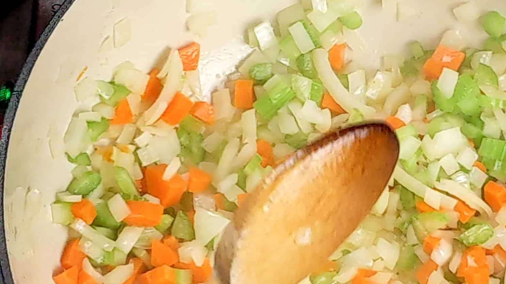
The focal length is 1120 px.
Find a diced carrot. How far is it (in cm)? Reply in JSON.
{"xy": [442, 61], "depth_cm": 48.9}
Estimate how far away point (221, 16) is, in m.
0.488
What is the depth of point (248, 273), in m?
0.386
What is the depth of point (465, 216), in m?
0.468
